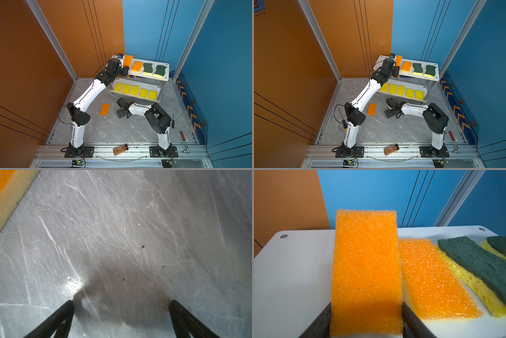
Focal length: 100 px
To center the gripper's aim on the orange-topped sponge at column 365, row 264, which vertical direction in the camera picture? up
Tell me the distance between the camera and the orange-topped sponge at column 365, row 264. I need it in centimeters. 9.2 centimetres
